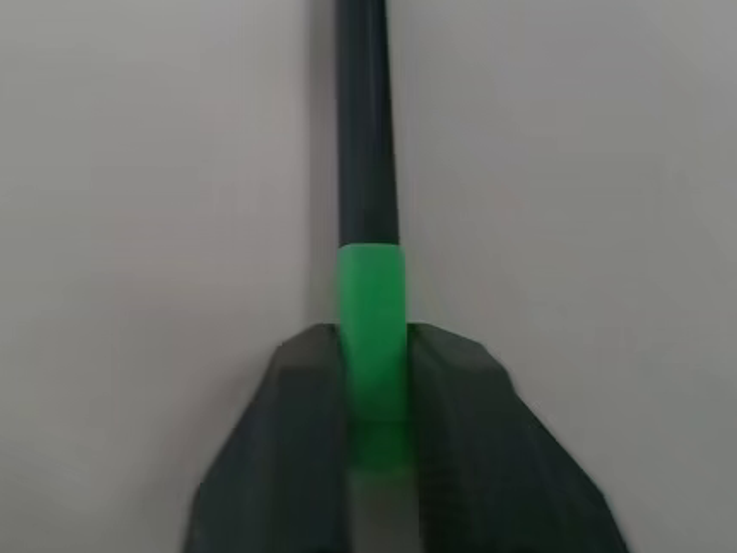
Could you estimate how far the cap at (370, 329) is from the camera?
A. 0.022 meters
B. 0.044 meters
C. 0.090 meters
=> C
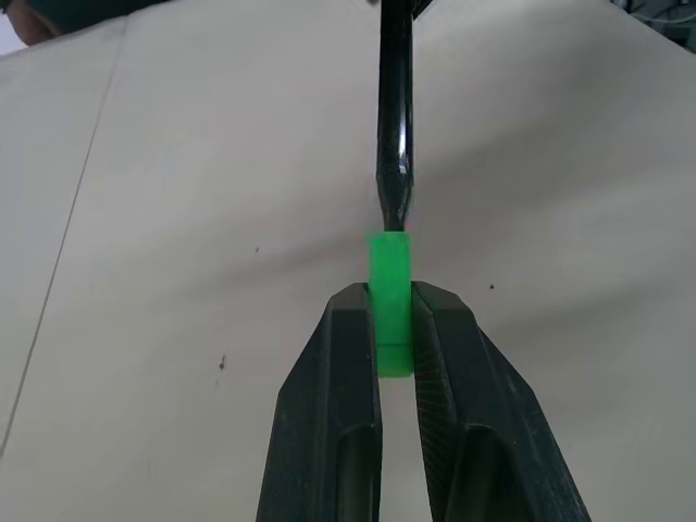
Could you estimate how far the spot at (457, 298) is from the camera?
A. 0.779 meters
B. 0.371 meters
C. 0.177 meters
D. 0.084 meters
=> D
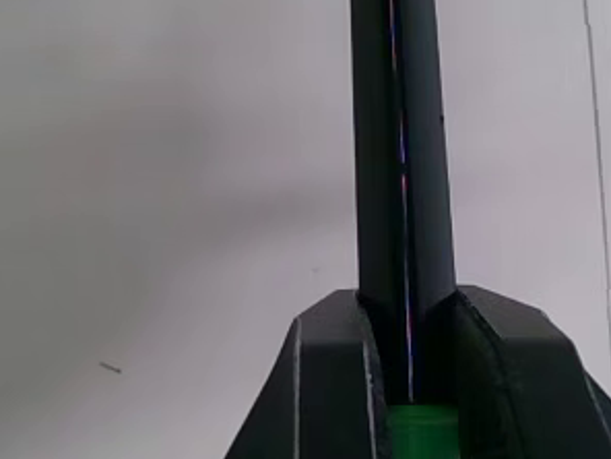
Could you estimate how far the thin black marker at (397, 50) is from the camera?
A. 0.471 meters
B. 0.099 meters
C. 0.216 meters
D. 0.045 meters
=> B
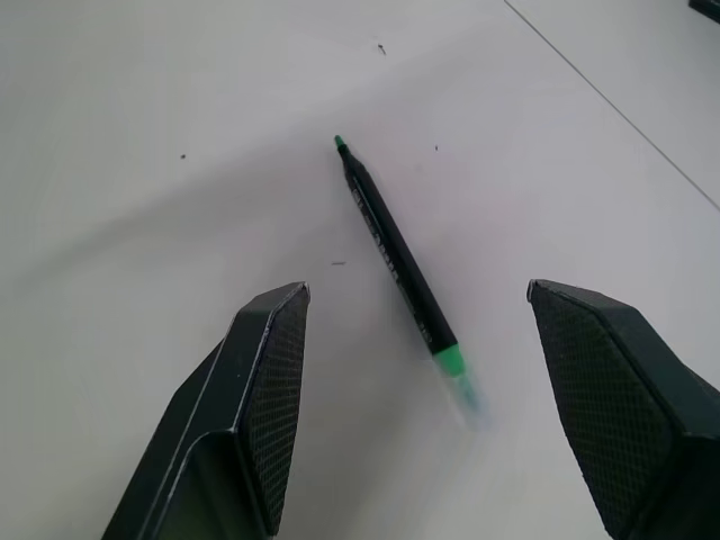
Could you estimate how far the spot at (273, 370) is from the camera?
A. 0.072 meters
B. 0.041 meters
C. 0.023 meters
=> A
